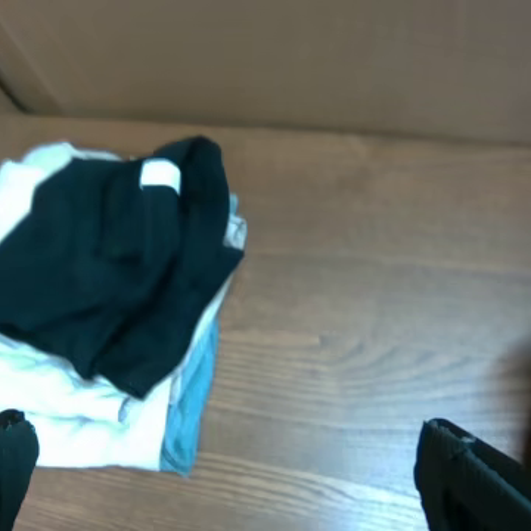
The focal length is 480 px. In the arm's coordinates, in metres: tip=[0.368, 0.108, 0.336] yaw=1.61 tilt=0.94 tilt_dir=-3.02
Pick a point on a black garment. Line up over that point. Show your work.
Black garment: pixel (95, 286)
Where the gripper would land: (268, 498)
Error right in the image: about -0.112 m
Error up in the image: about 0.128 m
Image right, in the arm's axes = (cos(yaw), sin(yaw)) = (cos(1.61), sin(1.61)) = (-0.039, 0.999)
Image up, in the arm's axes = (-sin(yaw), cos(yaw)) = (-0.999, -0.039)
Move = error right * image right + error up * image up = -0.112 * (-0.039, 0.999) + 0.128 * (-0.999, -0.039) = (-0.124, -0.117) m
Goal = tip + move = (0.368, 0.108) + (-0.124, -0.117) = (0.244, -0.009) m
Distance to move = sqrt((-0.124)^2 + (-0.117)^2) = 0.170 m
Lined up to begin with (within 0.02 m)? 0.170 >= 0.02, so no
